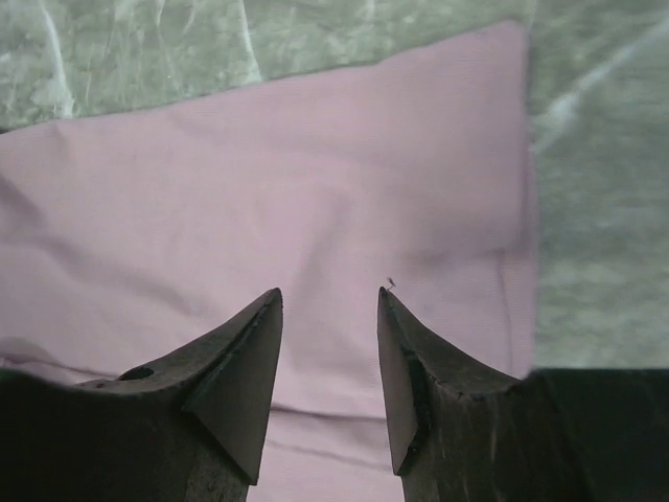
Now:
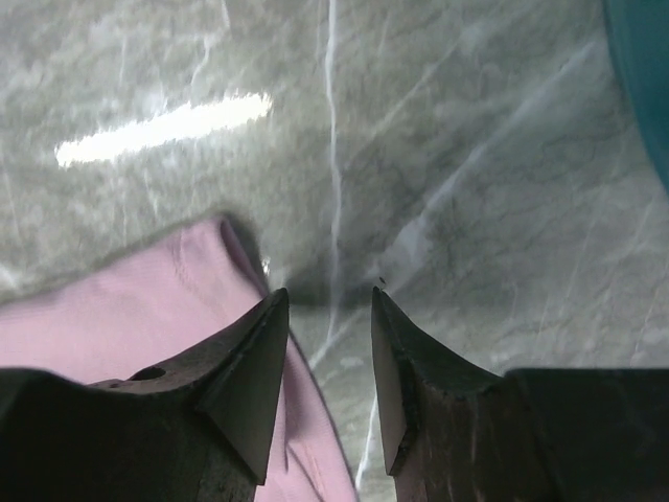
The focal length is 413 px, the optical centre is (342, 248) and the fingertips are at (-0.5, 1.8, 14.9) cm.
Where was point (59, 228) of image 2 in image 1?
[313, 54]
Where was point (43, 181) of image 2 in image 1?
[317, 18]
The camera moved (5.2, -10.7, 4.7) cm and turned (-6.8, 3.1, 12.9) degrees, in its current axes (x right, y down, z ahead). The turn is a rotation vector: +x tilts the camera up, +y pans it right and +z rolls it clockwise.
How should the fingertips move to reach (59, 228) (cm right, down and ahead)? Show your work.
Match in image 1: (313, 54)
Lens distortion: small
With the camera's turn undone = (313, 54) rotated by (6.8, -3.1, -12.9) degrees = (236, 4)
Parallax in y = 4 - 228 = -224 px
Pixels from centre = 4 - 248 = -244 px
Depth = (focal length · move down - pixels from centre · move ahead) / parallax = (413 · (-10.7) - (-244) · 4.7) / (-224) = (-4419.1 - (-1146.8)) / (-224) = -3272.3 / (-224) = 14.6 cm
Right of the camera ≈ -10.2 cm
Down from the camera ≈ -0.7 cm
From the fingertips = (right, down, depth) - fingertips = (-10.2, -0.7, 14.6) - (-0.5, 1.8, 14.9) = (-9.7, -2.5, -0.3) cm
Would the fingertips close on that exact spot? no
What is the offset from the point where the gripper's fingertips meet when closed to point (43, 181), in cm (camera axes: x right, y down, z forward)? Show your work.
Match in image 1: (317, 18)
Lens distortion: small
With the camera's turn undone = (317, 18) rotated by (6.8, -3.1, -12.9) degrees = (231, -38)
Parallax in y = -38 - 181 = -219 px
Pixels from centre = -38 - 248 = -286 px
Depth = (focal length · move down - pixels from centre · move ahead) / parallax = (413 · (-10.7) - (-286) · 4.7) / (-219) = (-4419.1 - (-1344.2)) / (-219) = -3074.9 / (-219) = 14.0 cm
Right of the camera ≈ -10.3 cm
Down from the camera ≈ -2.3 cm
From the fingertips = (right, down, depth) - fingertips = (-10.3, -2.3, 14.0) - (-0.5, 1.8, 14.9) = (-9.8, -4.1, -0.9) cm
Would the fingertips close on that exact spot? no
